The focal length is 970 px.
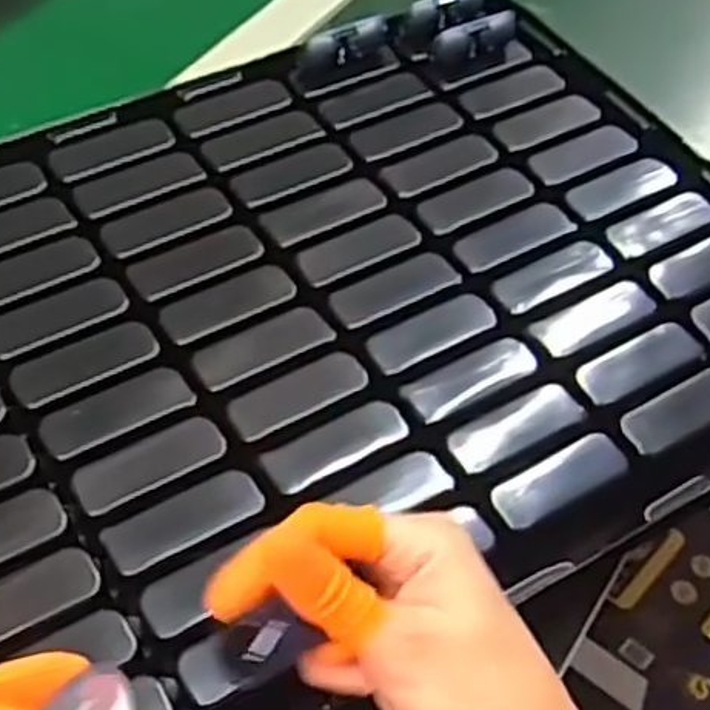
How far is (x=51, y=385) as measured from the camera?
1.390 feet

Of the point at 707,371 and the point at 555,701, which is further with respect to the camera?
the point at 707,371

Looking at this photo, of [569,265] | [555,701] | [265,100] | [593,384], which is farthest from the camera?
[265,100]

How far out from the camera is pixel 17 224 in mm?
487

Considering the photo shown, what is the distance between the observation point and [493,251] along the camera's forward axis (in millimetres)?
491

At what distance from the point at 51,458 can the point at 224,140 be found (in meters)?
0.210

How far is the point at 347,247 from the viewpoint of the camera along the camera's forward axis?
0.487 m

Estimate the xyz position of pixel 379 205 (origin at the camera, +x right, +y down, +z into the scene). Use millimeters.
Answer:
(12, -74, 509)

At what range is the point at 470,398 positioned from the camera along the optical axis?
16.99 inches

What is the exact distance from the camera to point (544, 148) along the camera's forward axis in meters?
0.541

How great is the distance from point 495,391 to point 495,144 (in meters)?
0.174

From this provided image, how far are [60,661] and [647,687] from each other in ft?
2.801

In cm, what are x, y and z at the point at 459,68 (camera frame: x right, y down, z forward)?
(5.9, -15.9, 58.1)

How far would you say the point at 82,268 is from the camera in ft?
1.543

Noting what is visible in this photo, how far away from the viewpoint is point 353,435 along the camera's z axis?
0.414 metres

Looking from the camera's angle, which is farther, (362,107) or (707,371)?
(362,107)

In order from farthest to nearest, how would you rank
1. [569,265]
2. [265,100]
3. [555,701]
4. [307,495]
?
[265,100] > [569,265] > [307,495] > [555,701]

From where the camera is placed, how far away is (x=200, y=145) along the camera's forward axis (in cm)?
53.0

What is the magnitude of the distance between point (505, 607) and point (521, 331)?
0.610 ft

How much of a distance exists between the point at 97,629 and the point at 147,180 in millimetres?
249

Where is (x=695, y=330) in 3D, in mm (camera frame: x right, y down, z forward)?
(162, -10, 472)

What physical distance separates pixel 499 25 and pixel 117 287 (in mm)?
280

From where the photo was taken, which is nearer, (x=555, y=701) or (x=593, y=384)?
(x=555, y=701)
